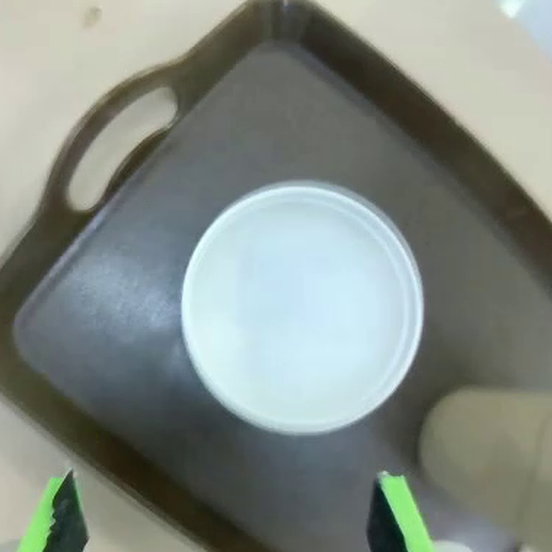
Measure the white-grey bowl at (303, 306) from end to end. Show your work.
Real size ≈ 11.5 cm
Opposite edges: (302, 182), (302, 433)
Size in the image = 433 - 182 = 251 px
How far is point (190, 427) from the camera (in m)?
0.283
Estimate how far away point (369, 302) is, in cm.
26.6
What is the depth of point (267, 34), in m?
0.278
